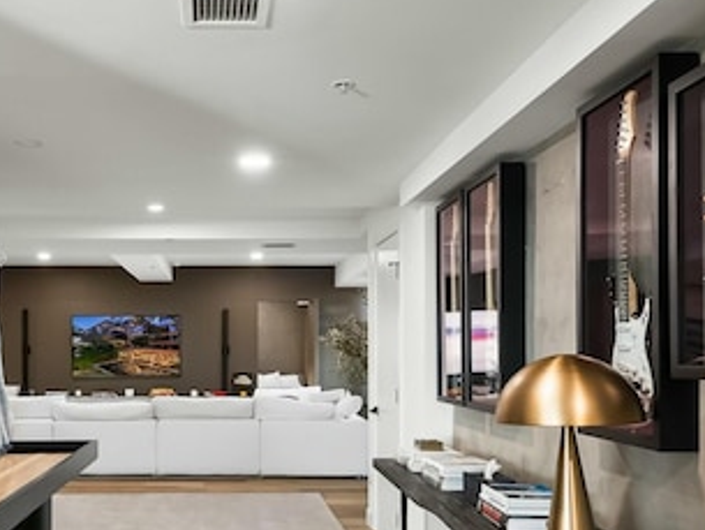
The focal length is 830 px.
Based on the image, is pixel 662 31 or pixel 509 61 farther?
pixel 509 61

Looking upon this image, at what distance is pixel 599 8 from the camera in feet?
8.19

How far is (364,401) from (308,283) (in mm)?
2357

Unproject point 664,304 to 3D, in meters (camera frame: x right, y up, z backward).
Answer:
(0.81, -0.11, -2.37)

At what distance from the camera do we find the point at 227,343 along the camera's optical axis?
11.4 m

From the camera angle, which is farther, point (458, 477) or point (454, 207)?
point (454, 207)

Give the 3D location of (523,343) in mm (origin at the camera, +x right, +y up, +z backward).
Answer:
(695, -337, -3622)

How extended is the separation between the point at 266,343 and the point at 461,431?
7.28 meters

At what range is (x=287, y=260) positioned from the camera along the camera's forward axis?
10434mm

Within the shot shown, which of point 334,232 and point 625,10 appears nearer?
point 625,10

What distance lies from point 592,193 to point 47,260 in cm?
862

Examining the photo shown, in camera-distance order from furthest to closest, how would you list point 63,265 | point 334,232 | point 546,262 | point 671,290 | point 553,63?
point 63,265
point 334,232
point 546,262
point 553,63
point 671,290

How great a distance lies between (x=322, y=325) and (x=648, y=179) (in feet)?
30.7

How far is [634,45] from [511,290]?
134 centimetres

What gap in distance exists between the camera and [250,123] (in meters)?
3.65

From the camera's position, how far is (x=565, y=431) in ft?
7.81

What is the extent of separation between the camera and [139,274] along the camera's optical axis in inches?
411

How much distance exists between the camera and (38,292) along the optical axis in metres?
11.0

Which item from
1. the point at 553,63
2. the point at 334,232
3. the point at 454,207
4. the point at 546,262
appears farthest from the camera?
the point at 334,232

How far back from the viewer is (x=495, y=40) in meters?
2.83

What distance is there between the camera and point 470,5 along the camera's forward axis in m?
2.54

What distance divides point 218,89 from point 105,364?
28.5ft

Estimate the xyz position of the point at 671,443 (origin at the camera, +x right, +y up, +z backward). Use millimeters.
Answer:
(837, -483, -2360)
